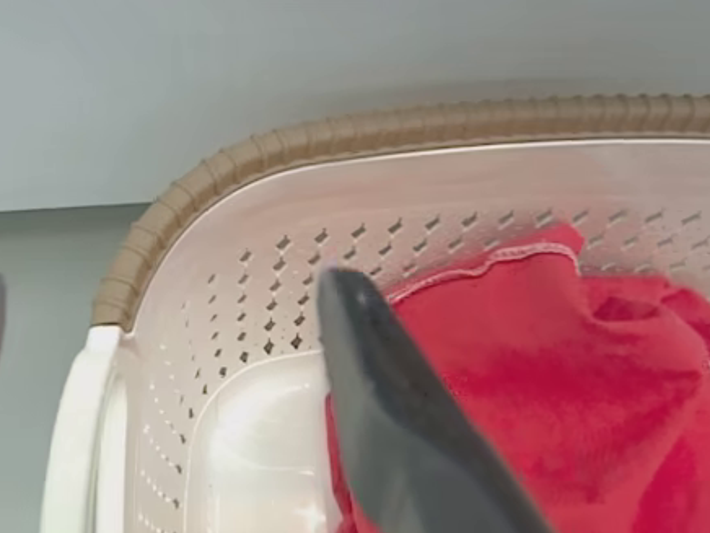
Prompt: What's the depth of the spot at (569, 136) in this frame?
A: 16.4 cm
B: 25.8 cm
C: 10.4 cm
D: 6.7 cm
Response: B: 25.8 cm

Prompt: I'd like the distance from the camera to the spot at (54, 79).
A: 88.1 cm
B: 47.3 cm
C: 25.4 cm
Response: C: 25.4 cm

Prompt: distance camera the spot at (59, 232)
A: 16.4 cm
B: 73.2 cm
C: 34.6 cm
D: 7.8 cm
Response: C: 34.6 cm

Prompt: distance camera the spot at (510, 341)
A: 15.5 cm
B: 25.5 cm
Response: B: 25.5 cm

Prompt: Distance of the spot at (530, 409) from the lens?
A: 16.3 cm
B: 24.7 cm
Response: B: 24.7 cm

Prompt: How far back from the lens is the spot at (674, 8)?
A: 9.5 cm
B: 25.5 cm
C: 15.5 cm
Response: B: 25.5 cm

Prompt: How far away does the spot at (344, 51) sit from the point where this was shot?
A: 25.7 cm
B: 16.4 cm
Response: A: 25.7 cm

